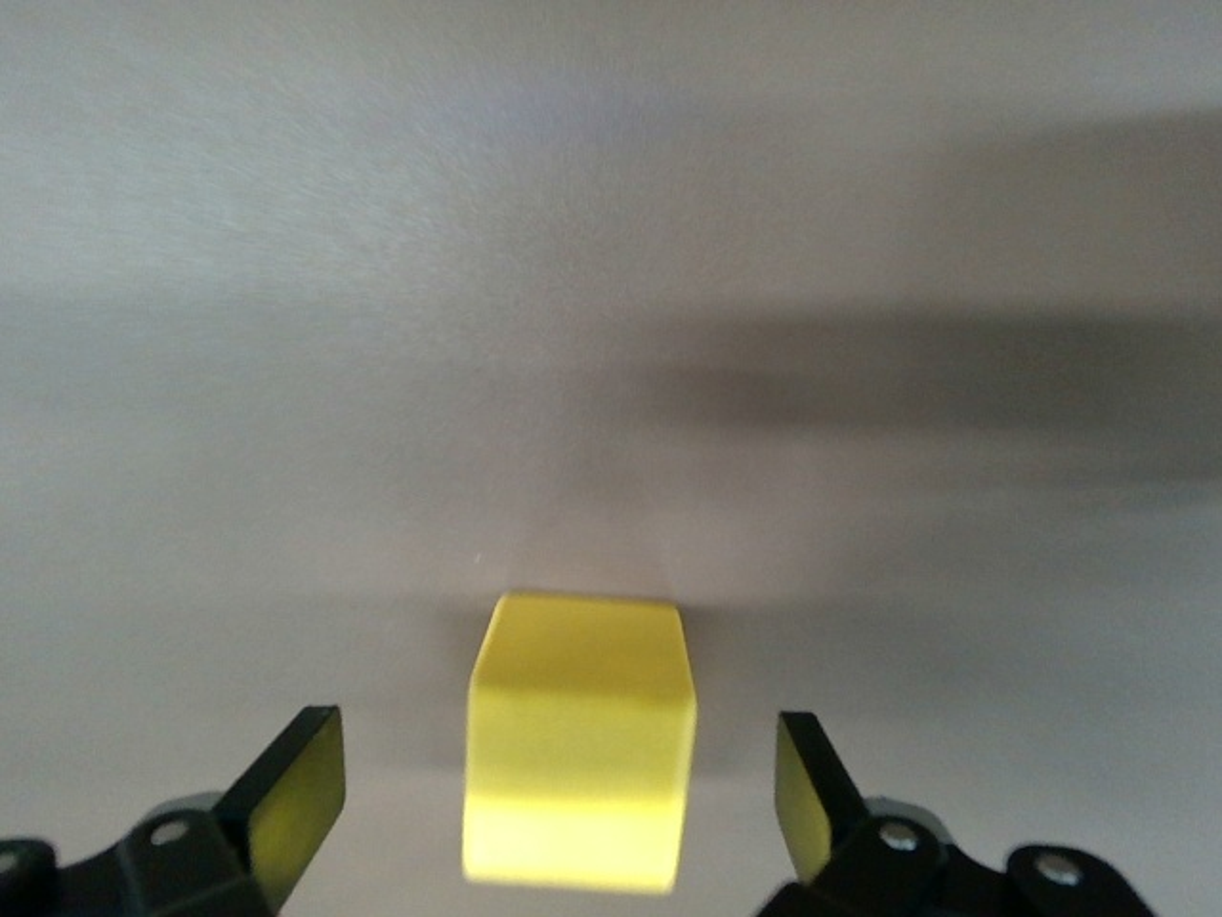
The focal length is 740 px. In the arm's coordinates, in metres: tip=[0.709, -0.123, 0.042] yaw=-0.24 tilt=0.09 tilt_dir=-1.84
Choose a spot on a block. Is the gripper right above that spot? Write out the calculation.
Block: pixel (583, 696)
Where the gripper would land: (567, 730)
Gap right in the image ≈ 0.004 m
Gap up in the image ≈ 0.010 m
Image right, in the arm's axes = (cos(yaw), sin(yaw)) = (cos(-0.24), sin(-0.24)) = (0.971, -0.238)
Image up, in the arm's axes = (-sin(yaw), cos(yaw)) = (0.238, 0.971)
Move = gap right * image right + gap up * image up = 0.004 * (0.971, -0.238) + 0.010 * (0.238, 0.971) = (0.006, 0.009) m
New position = tip + move = (0.709, -0.123) + (0.006, 0.009) = (0.715, -0.114) m
Distance to move = sqrt(0.006^2 + 0.009^2) = 0.011 m
Lined up (within 0.02 m)? 0.011 < 0.02, so yes
